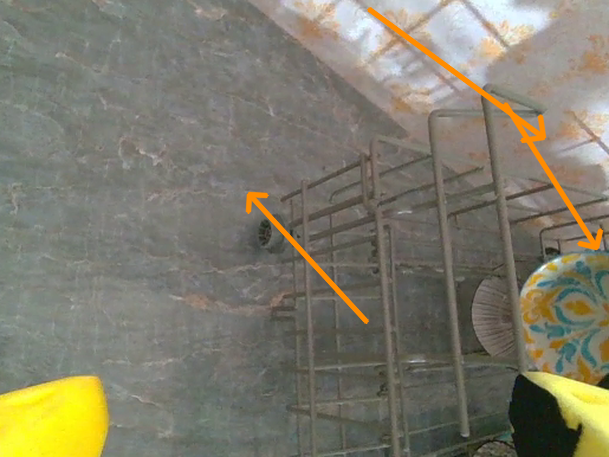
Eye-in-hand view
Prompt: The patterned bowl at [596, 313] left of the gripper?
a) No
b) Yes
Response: a)

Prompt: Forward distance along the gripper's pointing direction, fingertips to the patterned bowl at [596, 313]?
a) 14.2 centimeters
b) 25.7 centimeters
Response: b)

